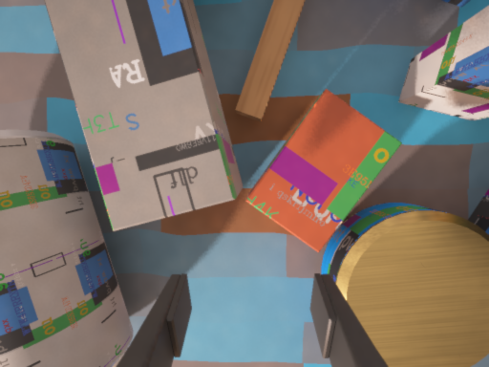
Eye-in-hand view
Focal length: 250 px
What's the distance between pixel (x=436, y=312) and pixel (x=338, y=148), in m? Approx. 0.090 m
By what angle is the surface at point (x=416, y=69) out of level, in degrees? Approx. 90°
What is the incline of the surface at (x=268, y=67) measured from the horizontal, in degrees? Approx. 0°
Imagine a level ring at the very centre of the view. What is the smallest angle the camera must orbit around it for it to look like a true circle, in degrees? Approx. 5°
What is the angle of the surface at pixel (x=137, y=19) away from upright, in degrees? Approx. 90°
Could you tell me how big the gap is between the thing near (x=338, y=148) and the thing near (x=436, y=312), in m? Approx. 0.009 m
